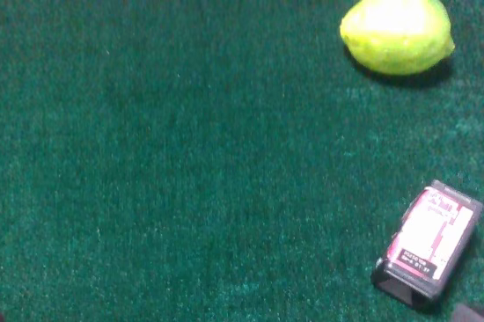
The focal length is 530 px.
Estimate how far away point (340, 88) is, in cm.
44.8
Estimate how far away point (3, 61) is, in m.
0.45
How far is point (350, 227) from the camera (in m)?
0.41
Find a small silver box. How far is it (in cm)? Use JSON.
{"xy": [428, 244], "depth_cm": 36.1}
